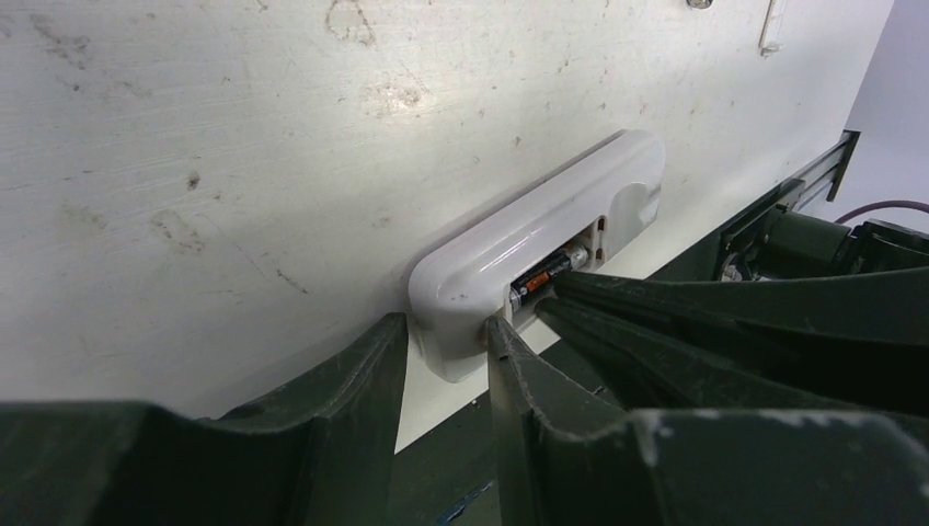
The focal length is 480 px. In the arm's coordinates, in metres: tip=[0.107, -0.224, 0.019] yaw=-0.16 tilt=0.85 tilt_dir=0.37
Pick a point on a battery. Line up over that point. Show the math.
Battery: pixel (565, 260)
Where the gripper would land: (445, 322)
Offset right in the image ~ 0.053 m
Offset up in the image ~ 0.006 m
Image right, in the arm's axes = (cos(yaw), sin(yaw)) = (cos(-0.16), sin(-0.16)) = (0.987, -0.159)
Image up, in the arm's axes = (-sin(yaw), cos(yaw)) = (0.159, 0.987)
Move = offset right * image right + offset up * image up = 0.053 * (0.987, -0.159) + 0.006 * (0.159, 0.987) = (0.053, -0.003) m
New position = tip + move = (0.107, -0.224) + (0.053, -0.003) = (0.160, -0.227) m
Distance to move = sqrt(0.053**2 + (-0.003)**2) = 0.053 m
Already lined up (within 0.02 m)? 0.053 >= 0.02, so no
